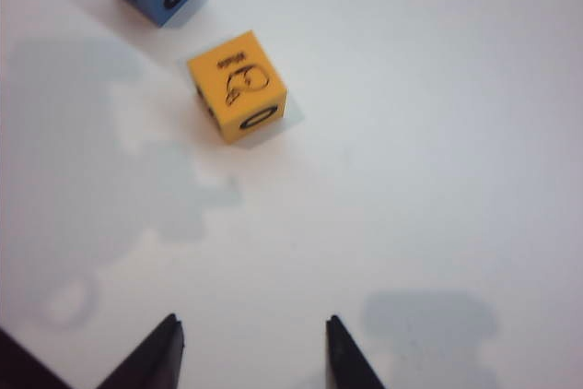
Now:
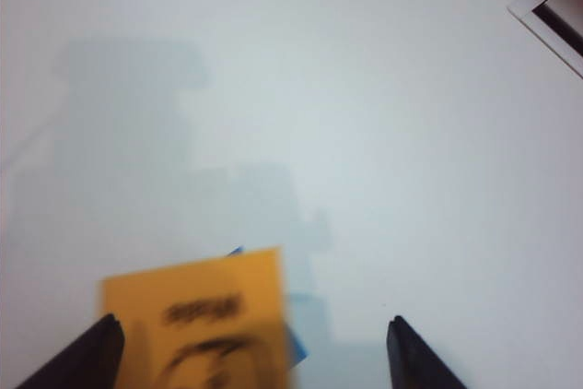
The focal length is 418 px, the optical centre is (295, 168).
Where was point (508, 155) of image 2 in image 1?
out of view
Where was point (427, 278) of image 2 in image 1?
out of view
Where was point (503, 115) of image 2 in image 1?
out of view
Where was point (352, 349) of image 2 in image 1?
out of view
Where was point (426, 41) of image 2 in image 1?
out of view
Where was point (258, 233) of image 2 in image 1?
out of view
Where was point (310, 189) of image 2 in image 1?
out of view
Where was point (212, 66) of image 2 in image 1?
out of view
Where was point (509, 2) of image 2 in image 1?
out of view
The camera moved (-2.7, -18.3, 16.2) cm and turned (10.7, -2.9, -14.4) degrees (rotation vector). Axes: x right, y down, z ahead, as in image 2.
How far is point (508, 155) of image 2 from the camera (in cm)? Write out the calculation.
Same point in image 1: out of view, so can't triangulate
Estimated depth ≈ 26.0 cm
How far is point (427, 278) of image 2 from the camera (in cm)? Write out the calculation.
Same point in image 1: out of view, so can't triangulate
Estimated depth ≈ 22.6 cm
